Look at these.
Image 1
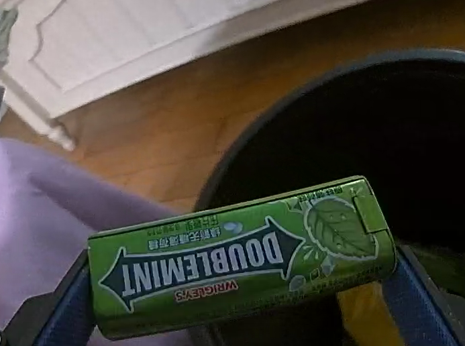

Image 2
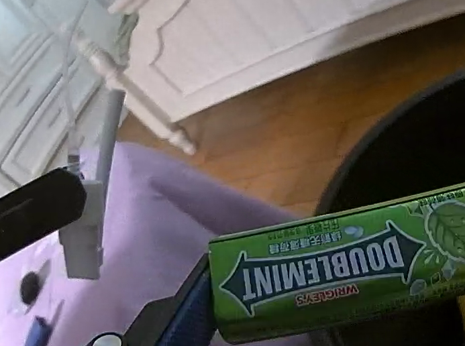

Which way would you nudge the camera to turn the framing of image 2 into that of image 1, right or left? right
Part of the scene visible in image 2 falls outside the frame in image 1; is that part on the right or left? left
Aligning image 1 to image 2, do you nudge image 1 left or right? right
